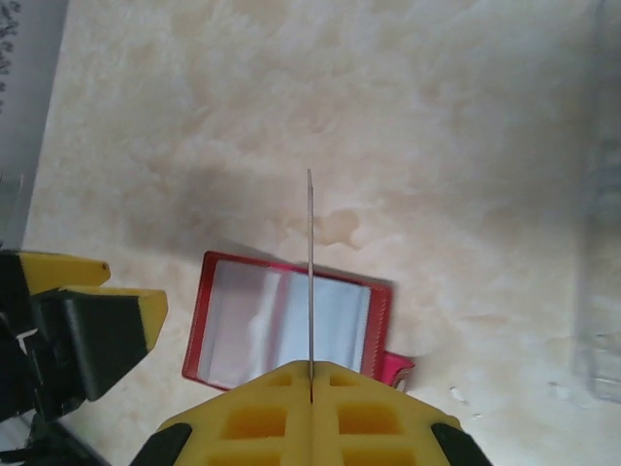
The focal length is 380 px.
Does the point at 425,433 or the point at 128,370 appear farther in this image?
the point at 128,370

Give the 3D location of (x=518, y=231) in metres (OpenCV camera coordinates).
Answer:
(0.114, -0.003, 0.209)

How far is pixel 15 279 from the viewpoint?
0.874 ft

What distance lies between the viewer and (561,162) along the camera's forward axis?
201 millimetres

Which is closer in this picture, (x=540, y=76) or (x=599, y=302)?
(x=599, y=302)

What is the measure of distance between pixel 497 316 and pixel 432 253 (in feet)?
0.165

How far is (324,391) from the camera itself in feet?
0.243

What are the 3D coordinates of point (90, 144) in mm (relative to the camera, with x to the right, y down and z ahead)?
(-277, -117, 477)

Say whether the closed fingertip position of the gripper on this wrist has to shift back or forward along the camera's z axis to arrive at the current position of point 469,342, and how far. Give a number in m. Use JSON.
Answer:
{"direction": "forward", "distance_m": 0.123}

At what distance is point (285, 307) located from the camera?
11.31 inches

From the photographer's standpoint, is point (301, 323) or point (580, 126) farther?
point (301, 323)

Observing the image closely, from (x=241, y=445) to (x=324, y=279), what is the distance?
20.8 centimetres

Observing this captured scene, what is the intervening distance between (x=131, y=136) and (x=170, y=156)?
8.0cm

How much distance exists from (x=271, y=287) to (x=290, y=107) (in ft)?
0.472

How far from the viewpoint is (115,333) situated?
20.5 centimetres

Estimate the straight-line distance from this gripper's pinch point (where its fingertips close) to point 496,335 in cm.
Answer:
15.6

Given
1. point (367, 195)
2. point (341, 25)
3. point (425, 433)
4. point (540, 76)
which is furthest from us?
point (341, 25)

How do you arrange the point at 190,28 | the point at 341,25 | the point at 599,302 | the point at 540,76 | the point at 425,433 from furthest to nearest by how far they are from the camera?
the point at 190,28, the point at 341,25, the point at 540,76, the point at 599,302, the point at 425,433

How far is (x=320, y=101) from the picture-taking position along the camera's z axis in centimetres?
29.0

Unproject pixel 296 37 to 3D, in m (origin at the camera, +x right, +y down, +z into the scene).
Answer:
(-0.012, -0.162, 0.309)

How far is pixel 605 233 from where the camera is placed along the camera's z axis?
7.38 inches

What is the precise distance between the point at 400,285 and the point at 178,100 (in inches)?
11.57

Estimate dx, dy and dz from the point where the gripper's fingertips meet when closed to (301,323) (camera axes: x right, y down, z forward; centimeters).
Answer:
(-0.7, 2.8, 18.5)

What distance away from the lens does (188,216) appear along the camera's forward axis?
1.177ft

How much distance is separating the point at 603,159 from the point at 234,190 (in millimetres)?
255

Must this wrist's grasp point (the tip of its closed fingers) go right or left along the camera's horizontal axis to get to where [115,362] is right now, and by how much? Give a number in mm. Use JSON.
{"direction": "left", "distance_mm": 107}

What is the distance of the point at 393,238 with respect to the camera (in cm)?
24.8
